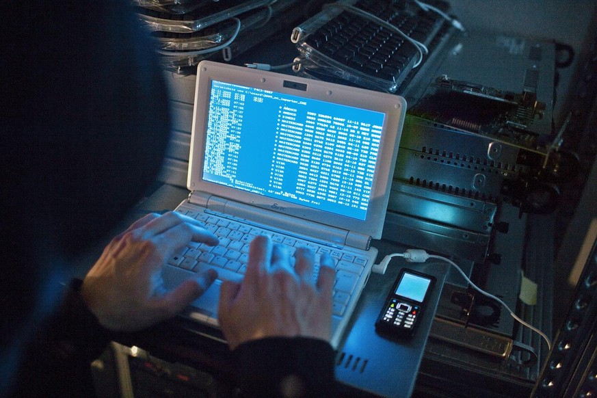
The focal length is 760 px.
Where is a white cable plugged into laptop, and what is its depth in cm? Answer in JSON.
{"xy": [425, 256], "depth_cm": 95.1}
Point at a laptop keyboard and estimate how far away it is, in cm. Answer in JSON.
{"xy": [239, 255], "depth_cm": 89.5}
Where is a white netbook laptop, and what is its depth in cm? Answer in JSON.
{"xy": [286, 176], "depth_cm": 93.4}
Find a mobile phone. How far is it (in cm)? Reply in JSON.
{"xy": [405, 303], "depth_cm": 86.8}
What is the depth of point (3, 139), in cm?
77.0
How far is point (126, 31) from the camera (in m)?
0.857
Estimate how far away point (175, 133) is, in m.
1.019
